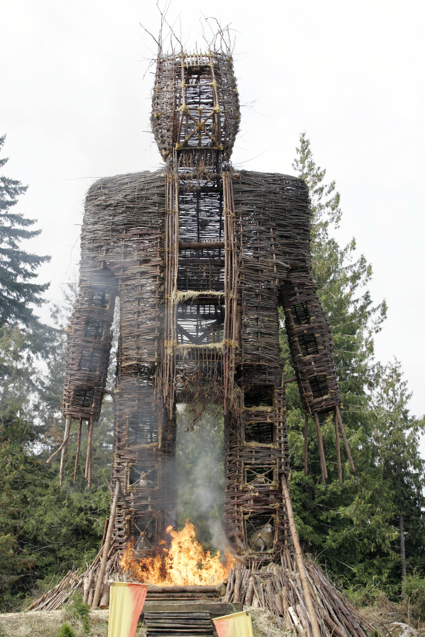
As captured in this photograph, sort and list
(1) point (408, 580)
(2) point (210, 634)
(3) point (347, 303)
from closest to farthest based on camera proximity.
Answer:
(2) point (210, 634) < (1) point (408, 580) < (3) point (347, 303)

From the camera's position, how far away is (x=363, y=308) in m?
18.8

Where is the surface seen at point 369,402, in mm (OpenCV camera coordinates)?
(4803, 2567, 17609)

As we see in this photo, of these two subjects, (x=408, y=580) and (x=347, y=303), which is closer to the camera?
(x=408, y=580)

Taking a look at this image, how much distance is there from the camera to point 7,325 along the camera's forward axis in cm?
1961

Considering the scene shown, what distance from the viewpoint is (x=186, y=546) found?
938cm

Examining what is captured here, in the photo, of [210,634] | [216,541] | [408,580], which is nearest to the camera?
[210,634]

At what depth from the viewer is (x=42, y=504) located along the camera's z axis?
1628cm

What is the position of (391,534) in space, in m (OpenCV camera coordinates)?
(4.70, 5.69, 15.14)

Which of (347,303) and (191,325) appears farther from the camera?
(347,303)

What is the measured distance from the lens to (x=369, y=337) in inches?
715

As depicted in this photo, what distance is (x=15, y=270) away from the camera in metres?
21.3

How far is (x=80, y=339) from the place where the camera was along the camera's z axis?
10023 millimetres

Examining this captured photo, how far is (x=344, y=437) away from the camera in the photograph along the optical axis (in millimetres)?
9477

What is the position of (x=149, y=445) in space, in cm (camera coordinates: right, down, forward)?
(-106, 213, 966)

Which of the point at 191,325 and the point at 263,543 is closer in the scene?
the point at 263,543

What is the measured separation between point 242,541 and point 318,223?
13.2 meters

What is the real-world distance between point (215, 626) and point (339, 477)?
13.3 ft

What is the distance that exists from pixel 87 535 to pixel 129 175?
35.3 feet

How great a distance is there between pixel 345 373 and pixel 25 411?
10.5 metres

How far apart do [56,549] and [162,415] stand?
27.2 feet

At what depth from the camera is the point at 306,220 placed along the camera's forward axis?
10734mm

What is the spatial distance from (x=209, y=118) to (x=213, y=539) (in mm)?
8063
